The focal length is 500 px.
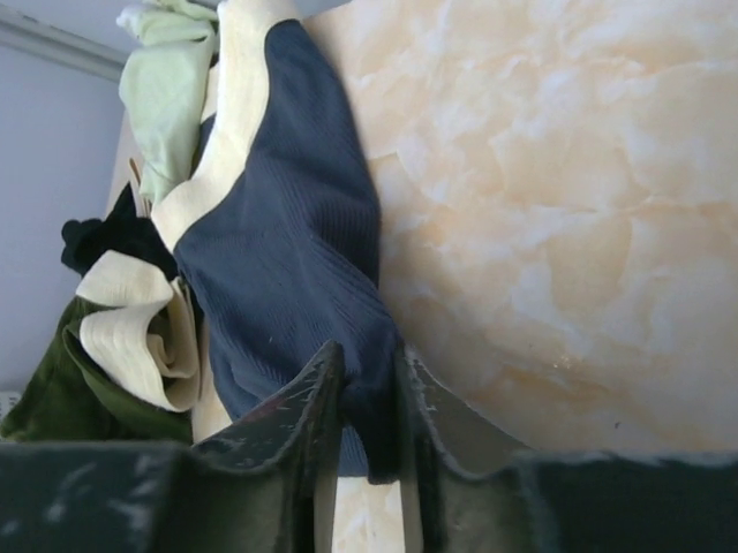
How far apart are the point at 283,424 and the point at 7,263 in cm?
60.9

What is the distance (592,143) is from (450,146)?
0.05 meters

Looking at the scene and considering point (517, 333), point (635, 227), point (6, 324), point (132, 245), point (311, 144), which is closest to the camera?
point (635, 227)

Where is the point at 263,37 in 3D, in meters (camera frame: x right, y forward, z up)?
(-0.049, 0.235, 0.112)

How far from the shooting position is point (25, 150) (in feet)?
1.78

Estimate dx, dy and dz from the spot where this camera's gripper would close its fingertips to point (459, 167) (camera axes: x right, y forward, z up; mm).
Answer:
(28, 5, 55)

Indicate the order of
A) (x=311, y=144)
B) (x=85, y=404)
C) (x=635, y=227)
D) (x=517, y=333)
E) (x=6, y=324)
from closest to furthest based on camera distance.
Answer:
(x=635, y=227), (x=517, y=333), (x=311, y=144), (x=85, y=404), (x=6, y=324)

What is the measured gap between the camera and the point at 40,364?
12.44 inches

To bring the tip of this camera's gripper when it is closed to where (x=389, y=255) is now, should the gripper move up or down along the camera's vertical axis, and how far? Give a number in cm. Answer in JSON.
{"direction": "up", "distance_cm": 2.9}

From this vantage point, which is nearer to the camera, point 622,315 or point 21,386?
point 622,315

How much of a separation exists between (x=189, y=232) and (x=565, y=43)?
0.21 m

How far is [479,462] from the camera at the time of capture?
6.6cm

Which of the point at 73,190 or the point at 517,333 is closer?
the point at 517,333

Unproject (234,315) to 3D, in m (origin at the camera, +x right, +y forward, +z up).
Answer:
(-0.060, 0.224, -0.017)

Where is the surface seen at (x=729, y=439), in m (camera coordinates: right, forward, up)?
(0.069, 0.091, -0.031)

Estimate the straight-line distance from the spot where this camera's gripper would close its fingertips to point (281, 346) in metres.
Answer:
0.06

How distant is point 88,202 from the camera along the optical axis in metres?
0.59

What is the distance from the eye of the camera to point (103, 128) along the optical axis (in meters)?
0.58

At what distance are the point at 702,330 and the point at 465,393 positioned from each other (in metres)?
0.06

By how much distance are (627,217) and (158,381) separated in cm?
24.3

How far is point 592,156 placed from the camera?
121 millimetres

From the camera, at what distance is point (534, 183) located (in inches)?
5.22

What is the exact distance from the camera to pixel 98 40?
0.52 metres

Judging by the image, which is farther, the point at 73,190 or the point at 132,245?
the point at 73,190

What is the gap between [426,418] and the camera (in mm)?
87

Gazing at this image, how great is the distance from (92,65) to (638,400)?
0.62m

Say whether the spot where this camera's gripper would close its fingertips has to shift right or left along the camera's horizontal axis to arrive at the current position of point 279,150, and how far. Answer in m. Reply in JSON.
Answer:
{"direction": "left", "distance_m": 0.038}
